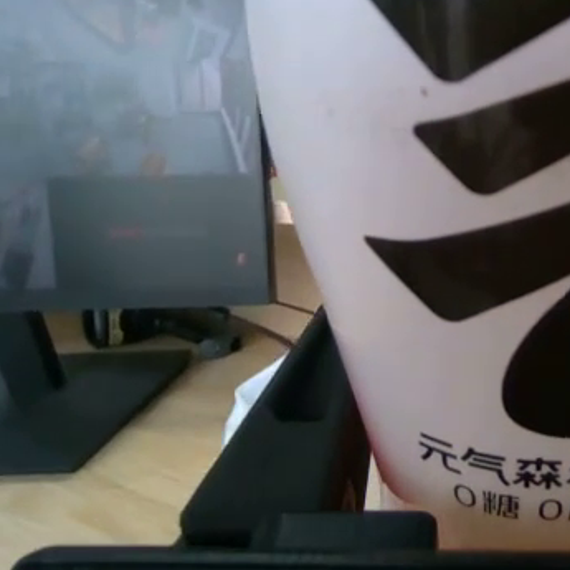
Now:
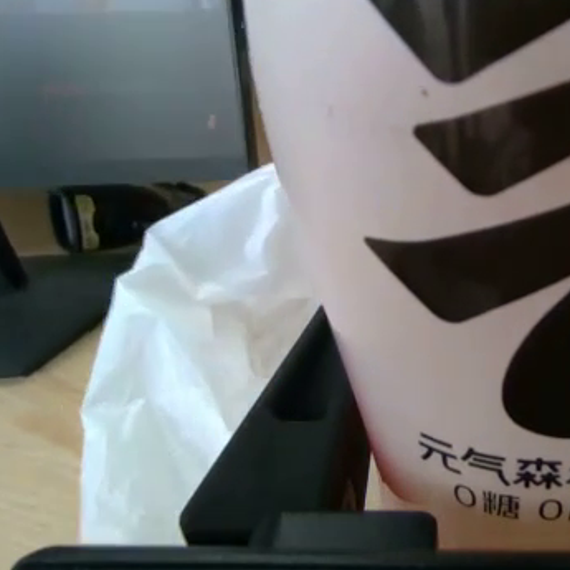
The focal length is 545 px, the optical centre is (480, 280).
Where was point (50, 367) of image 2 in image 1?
[93, 464]
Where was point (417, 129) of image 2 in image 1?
on the gripper
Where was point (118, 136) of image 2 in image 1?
[163, 269]
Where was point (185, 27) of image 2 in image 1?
[225, 186]
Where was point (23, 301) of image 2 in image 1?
[64, 399]
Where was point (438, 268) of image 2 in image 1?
on the gripper
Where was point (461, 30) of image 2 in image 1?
on the gripper
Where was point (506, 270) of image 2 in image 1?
on the gripper
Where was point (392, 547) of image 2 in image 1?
on the gripper
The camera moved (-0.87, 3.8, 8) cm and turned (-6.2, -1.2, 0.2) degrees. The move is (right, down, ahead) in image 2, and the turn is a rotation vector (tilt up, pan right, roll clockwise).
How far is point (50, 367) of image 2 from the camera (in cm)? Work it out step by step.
Same point in image 1: (93, 464)
Lens distortion: small
Corrected for the turn = (93, 464) rotated by (6.2, 1.2, -0.2) degrees = (121, 400)
Parallax in x = 121 - 50 = 71 px
Pixels from centre = 121 - 480 = -359 px
Depth = (focal length * move right - pixels from centre * move ahead) / parallax = (545 * (-0.87) - (-359) * 8) / 71 = (-474.15 - (-2872)) / 71 = 2397.85 / 71 = 33.8 cm
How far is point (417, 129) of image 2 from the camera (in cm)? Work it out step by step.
Same point in image 1: it moves with the camera, so can't triangulate
Depth: about 4.8 cm
